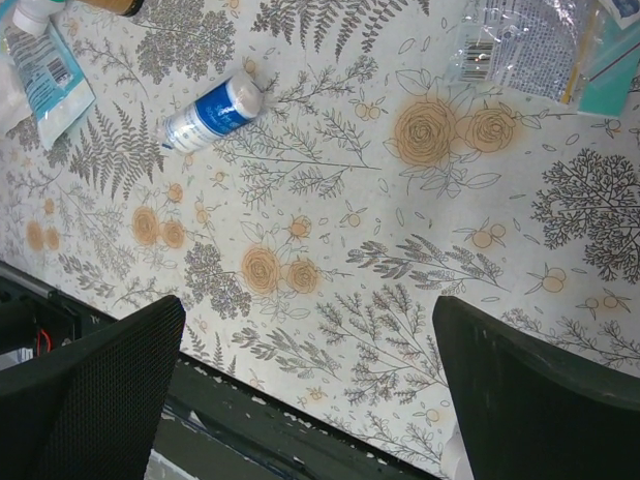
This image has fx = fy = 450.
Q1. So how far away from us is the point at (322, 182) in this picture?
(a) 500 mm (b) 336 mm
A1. (b) 336 mm

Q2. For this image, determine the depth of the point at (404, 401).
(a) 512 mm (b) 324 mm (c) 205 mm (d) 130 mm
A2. (b) 324 mm

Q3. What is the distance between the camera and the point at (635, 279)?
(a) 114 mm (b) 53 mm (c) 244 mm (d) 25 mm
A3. (c) 244 mm

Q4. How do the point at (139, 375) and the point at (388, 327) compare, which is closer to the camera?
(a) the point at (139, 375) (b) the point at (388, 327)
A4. (a) the point at (139, 375)

